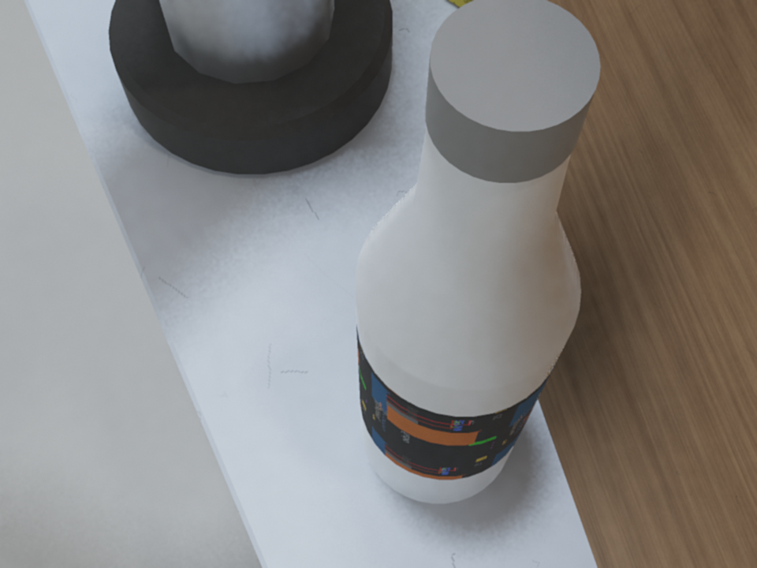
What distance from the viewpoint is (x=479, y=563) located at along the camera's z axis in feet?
1.16

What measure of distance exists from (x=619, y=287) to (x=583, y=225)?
26 millimetres

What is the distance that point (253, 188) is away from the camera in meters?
0.42

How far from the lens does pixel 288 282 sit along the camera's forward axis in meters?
0.40

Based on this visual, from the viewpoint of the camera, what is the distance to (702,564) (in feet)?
0.83

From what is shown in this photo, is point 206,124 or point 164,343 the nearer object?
point 206,124

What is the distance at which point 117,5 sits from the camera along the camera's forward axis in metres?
0.42

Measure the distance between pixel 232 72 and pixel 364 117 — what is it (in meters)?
0.06

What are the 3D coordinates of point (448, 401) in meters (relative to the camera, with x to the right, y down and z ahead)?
(0.018, 0.031, 0.249)

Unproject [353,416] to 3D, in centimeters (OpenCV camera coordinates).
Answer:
(-1.0, 5.3, 37.8)

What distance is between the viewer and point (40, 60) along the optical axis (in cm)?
137.0

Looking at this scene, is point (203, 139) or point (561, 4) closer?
point (561, 4)

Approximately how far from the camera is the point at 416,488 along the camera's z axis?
34.7 cm

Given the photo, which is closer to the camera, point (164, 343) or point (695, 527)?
point (695, 527)

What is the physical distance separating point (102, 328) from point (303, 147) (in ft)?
2.81

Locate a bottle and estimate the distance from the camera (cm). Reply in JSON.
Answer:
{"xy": [475, 252], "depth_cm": 20.1}

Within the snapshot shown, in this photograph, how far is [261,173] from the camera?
0.42m

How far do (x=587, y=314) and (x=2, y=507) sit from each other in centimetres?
98.2
